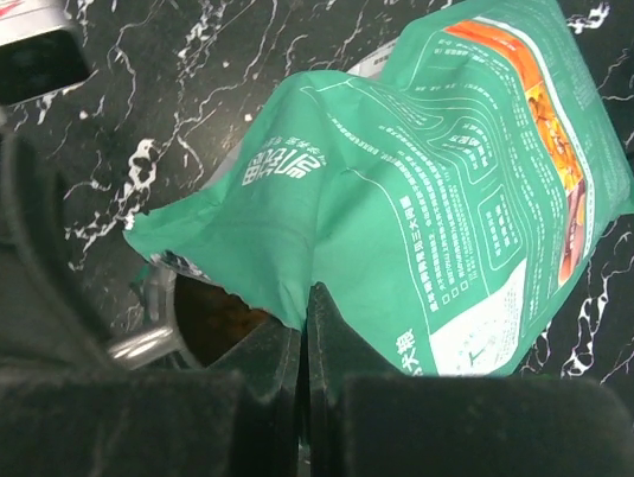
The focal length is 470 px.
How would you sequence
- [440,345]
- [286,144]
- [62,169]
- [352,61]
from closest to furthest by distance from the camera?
[286,144]
[440,345]
[62,169]
[352,61]

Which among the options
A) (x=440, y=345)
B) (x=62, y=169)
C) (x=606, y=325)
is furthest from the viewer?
(x=606, y=325)

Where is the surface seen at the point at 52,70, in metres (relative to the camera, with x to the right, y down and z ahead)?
(-0.109, -0.069, 0.187)

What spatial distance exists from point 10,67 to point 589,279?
0.489 m

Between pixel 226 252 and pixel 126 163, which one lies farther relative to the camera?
pixel 126 163

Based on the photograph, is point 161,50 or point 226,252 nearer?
point 226,252

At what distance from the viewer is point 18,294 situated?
160 millimetres

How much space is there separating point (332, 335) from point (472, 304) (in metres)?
0.103

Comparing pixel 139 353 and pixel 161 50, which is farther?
pixel 161 50

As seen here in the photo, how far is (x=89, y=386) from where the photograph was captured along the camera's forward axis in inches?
1.28

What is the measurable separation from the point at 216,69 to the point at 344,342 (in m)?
0.354

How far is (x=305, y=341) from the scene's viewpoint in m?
0.098

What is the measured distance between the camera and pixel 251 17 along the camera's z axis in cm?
39.6

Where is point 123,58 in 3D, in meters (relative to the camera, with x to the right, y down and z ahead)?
(-0.162, -0.151, 0.383)

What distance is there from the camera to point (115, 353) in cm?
17.6

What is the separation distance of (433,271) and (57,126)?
1.141 feet

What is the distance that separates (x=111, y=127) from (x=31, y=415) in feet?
1.312

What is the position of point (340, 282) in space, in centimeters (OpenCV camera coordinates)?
(0.7, 1.4, 14.8)

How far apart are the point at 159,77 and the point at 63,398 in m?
0.403

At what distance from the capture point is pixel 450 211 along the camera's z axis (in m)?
0.176

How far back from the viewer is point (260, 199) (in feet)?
0.451

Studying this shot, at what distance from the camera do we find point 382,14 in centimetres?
41.3

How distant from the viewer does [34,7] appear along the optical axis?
170 millimetres
